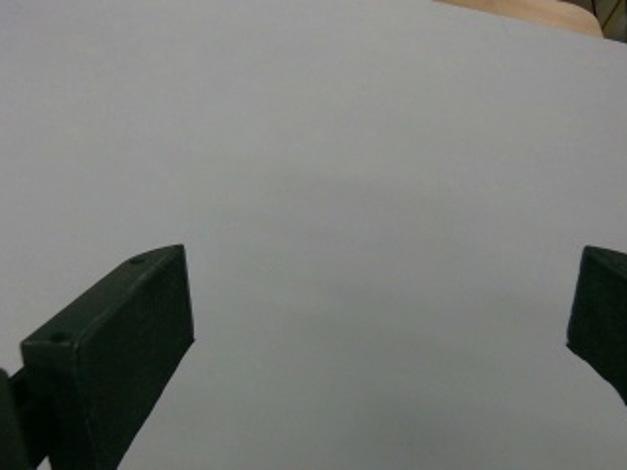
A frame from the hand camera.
Say the depth of the point at (543,261). In centimeters, please. Reply in plain English.

It's 16.7 centimetres away.

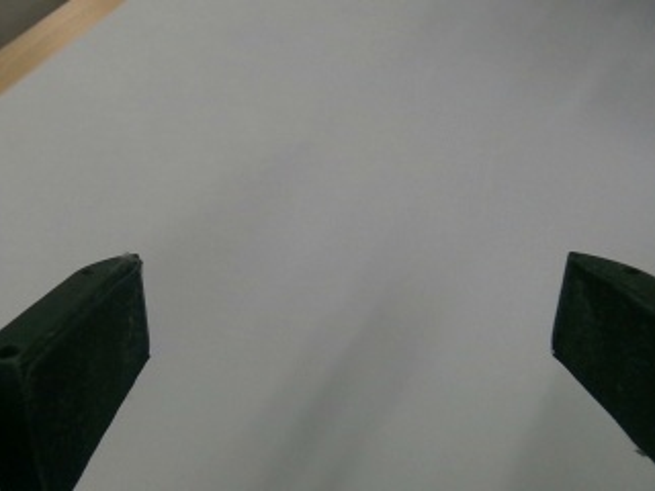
Say the depth of the point at (160,31). In centimeters, please. Reply in plain English.

It's 31.6 centimetres away.

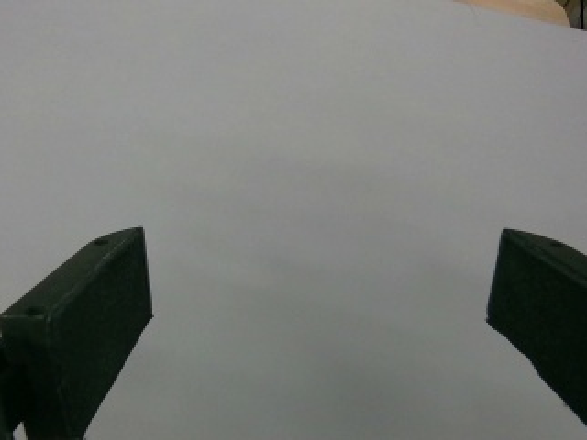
Say the depth of the point at (509,211). In centimeters, please. Reply in plain English.

It's 17.8 centimetres away.

